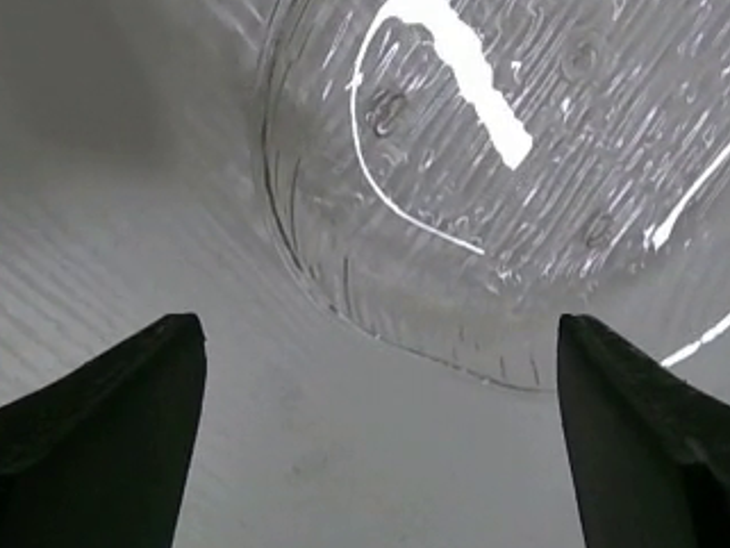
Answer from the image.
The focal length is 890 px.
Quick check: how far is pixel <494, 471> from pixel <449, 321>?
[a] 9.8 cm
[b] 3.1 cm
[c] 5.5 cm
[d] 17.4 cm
c

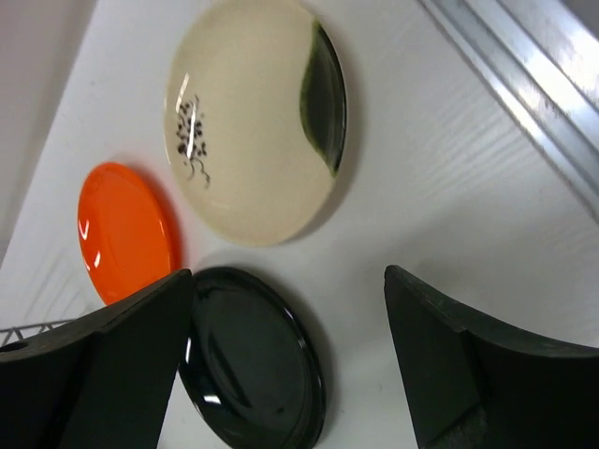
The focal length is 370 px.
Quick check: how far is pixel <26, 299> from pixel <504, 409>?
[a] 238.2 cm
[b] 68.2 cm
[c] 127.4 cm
b

